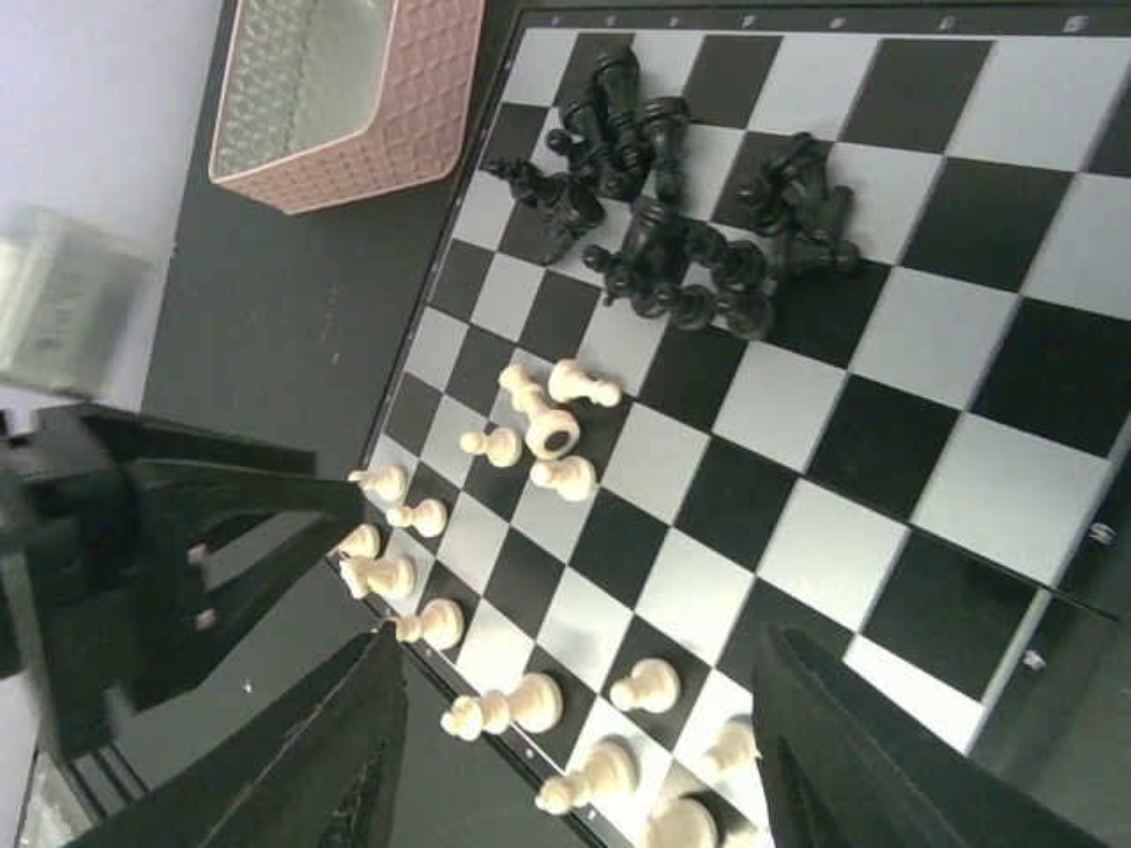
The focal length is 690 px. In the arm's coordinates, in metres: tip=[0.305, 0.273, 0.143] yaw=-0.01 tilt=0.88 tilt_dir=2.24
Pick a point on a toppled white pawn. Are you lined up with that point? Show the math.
Toppled white pawn: pixel (607, 776)
Spot straight below the gripper: (842, 616)
Error right in the image ~ -0.070 m
Error up in the image ~ -0.051 m
Image right, in the arm's axes = (cos(yaw), sin(yaw)) = (cos(-0.01), sin(-0.01)) = (1.000, -0.010)
Image up, in the arm's axes = (-sin(yaw), cos(yaw)) = (0.010, 1.000)
Move = error right * image right + error up * image up = -0.070 * (1.000, -0.010) + (-0.051) * (0.010, 1.000) = (-0.071, -0.050) m
Target = tip + move = (0.305, 0.273) + (-0.071, -0.050) = (0.234, 0.223) m
Distance to move = sqrt((-0.071)**2 + (-0.050)**2) = 0.087 m
Lined up (within 0.02 m)? 0.087 >= 0.02, so no
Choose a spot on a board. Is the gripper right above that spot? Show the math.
Board: pixel (877, 477)
Spot straight below the gripper: (842, 616)
Error right in the image ~ 0.013 m
Error up in the image ~ 0.037 m
Image right, in the arm's axes = (cos(yaw), sin(yaw)) = (cos(-0.01), sin(-0.01)) = (1.000, -0.010)
Image up, in the arm's axes = (-sin(yaw), cos(yaw)) = (0.010, 1.000)
Move = error right * image right + error up * image up = 0.013 * (1.000, -0.010) + 0.037 * (0.010, 1.000) = (0.013, 0.037) m
Target = tip + move = (0.305, 0.273) + (0.013, 0.037) = (0.318, 0.310) m
Distance to move = sqrt(0.013**2 + 0.037**2) = 0.039 m
Lined up (within 0.02 m)? 0.039 >= 0.02, so no
